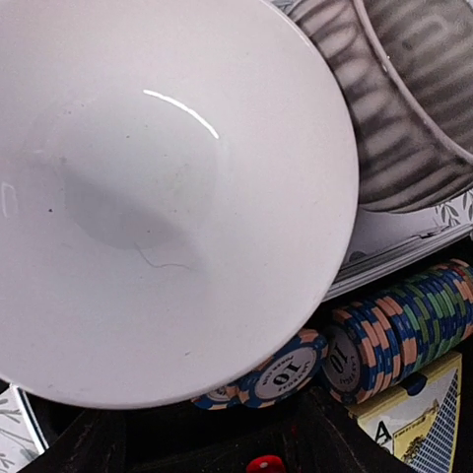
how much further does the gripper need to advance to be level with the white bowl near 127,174 5.2 cm.
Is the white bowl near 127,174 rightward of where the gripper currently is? No.
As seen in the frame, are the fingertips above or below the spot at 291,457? Above.
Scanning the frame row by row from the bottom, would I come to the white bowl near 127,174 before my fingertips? No.
